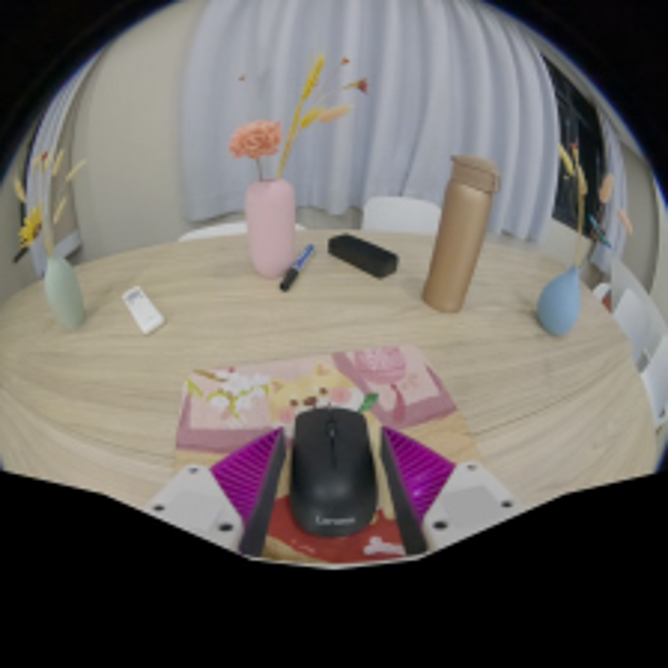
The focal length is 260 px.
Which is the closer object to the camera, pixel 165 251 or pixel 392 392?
pixel 392 392

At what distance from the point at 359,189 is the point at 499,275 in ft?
1.995

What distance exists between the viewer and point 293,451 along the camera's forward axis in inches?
6.61

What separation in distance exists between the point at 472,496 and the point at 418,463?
3.7cm

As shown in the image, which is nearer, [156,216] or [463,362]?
[463,362]

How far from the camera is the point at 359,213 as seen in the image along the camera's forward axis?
0.967 metres

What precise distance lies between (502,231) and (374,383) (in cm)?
128.0

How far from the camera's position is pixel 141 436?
0.582 feet

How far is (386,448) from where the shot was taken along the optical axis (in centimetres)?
13.2

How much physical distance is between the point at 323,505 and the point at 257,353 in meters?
0.179

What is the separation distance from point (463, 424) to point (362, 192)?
0.861 meters

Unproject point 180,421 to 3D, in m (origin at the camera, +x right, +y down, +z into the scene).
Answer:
(-0.139, 0.080, 0.195)

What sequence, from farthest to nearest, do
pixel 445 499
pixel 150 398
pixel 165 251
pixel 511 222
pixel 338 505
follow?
1. pixel 511 222
2. pixel 165 251
3. pixel 150 398
4. pixel 338 505
5. pixel 445 499

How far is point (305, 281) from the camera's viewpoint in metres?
0.383

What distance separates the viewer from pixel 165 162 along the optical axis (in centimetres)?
65.4

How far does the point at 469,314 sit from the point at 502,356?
87 millimetres

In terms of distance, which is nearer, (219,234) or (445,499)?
(445,499)

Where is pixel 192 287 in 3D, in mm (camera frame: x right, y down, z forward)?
(-223, -71, 362)

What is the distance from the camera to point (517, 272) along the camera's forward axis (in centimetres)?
50.5

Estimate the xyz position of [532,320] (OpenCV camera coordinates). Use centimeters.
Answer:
(34.7, -2.2, 35.9)

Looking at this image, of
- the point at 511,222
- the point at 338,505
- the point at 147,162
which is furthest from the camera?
the point at 511,222

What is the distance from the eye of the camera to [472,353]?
0.290 meters

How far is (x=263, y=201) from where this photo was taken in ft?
0.986
